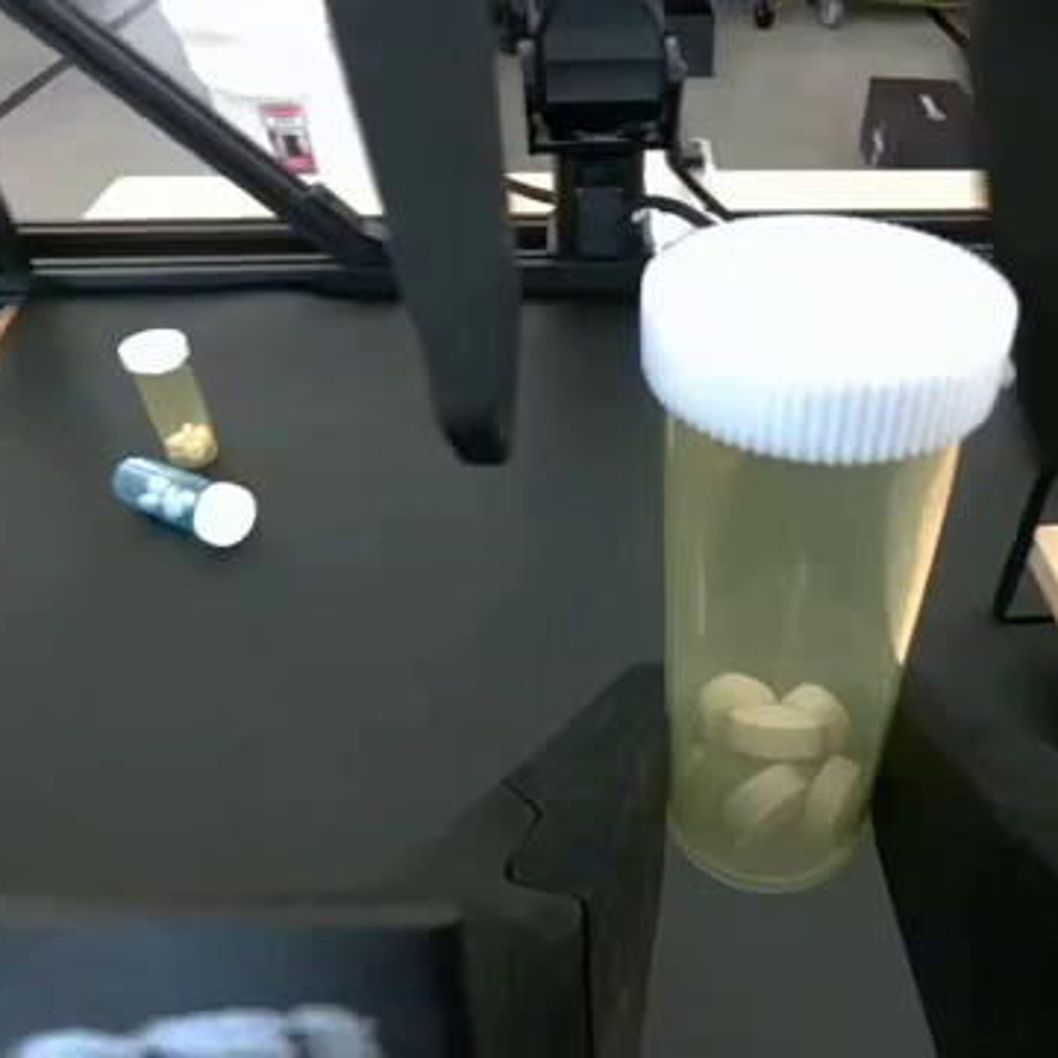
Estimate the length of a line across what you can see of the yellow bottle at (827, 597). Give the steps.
Real span ≈ 6.7 cm
Opposite edges: (827, 218), (827, 877)
Span in pixels = 877 − 218 = 659 px
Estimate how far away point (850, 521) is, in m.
0.07
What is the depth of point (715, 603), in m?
0.08
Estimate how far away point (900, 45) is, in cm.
373.1
